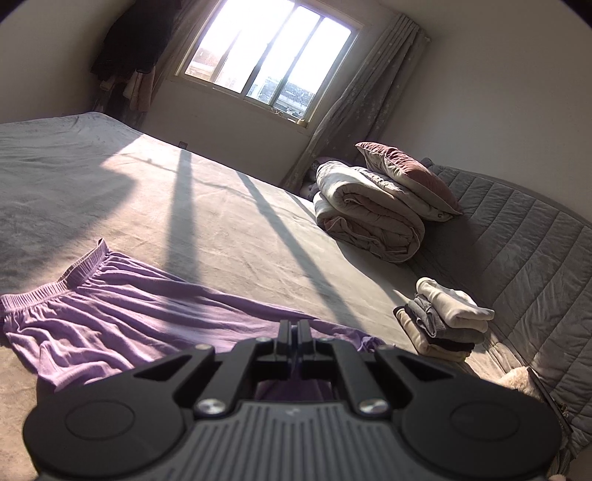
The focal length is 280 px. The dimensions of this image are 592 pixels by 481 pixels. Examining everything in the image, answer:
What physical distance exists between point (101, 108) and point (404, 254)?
260.3 centimetres

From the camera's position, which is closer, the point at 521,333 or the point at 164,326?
the point at 164,326

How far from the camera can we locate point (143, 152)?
96.8cm

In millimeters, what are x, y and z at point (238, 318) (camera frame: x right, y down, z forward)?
(-79, 85, 399)

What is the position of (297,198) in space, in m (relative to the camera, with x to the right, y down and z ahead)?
(0.030, -0.352, 1.532)

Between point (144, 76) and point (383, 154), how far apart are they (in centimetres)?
206.1

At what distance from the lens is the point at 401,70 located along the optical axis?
210.1cm

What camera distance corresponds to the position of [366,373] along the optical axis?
7.8 centimetres

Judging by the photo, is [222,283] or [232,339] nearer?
[232,339]

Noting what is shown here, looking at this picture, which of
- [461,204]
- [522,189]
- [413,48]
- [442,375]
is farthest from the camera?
[413,48]

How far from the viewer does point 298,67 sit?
2222mm

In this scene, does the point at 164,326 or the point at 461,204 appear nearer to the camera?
the point at 164,326

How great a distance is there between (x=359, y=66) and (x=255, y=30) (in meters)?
1.06

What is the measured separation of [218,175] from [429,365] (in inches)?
48.75

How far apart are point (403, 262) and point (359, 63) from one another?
2.07 m

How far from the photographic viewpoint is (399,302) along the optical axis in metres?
0.79

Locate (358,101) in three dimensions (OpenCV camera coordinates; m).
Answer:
(0.605, -1.458, 2.173)

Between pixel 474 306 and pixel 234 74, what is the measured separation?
2.65 meters

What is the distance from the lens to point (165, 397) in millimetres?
60

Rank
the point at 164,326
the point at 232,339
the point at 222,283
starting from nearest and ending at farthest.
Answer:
the point at 164,326 < the point at 232,339 < the point at 222,283

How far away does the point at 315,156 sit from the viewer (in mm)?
2315

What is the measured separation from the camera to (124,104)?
71.40 inches

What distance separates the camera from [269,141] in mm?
2371
